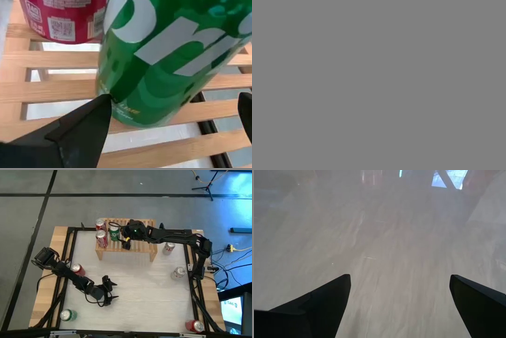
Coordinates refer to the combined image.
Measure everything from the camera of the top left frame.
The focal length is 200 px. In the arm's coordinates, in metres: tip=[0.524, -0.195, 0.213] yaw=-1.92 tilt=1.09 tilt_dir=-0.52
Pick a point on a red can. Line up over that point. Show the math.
Red can: pixel (62, 0)
Going straight down, the gripper lands at: (174, 105)
Error right in the picture ≈ -0.074 m
Error up in the picture ≈ 0.051 m
Picture right, in the arm's axes = (cos(yaw), sin(yaw)) = (cos(-1.92), sin(-1.92)) = (-0.342, -0.940)
Picture up, in the arm's axes = (-sin(yaw), cos(yaw)) = (0.940, -0.342)
Move = error right × picture right + error up × picture up = -0.074 × (-0.342, -0.940) + 0.051 × (0.940, -0.342) = (0.073, 0.052) m
New position = tip + move = (0.524, -0.195) + (0.073, 0.052) = (0.597, -0.143) m
Length of the move = √(0.073² + 0.052²) = 0.090 m
Lined up before the move (within 0.02 m)? 0.090 ≥ 0.02, so no
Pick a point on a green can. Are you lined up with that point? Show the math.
Green can: pixel (192, 36)
Going straight down, the gripper lands at: (174, 105)
Error right in the picture ≈ -0.014 m (measured parallel to the ground, though from here the point appears right of the landing spot)
Error up in the picture ≈ -0.004 m
Picture right, in the arm's axes = (cos(yaw), sin(yaw)) = (cos(-1.92), sin(-1.92)) = (-0.342, -0.940)
Picture up, in the arm's axes = (-sin(yaw), cos(yaw)) = (0.940, -0.342)
Move = error right × picture right + error up × picture up = -0.014 × (-0.342, -0.940) + (-0.004) × (0.940, -0.342) = (0.001, 0.015) m
New position = tip + move = (0.524, -0.195) + (0.001, 0.015) = (0.525, -0.180) m
Length of the move = √(0.001² + 0.015²) = 0.015 m
Lined up (within 0.02 m)? 0.015 < 0.02, so yes
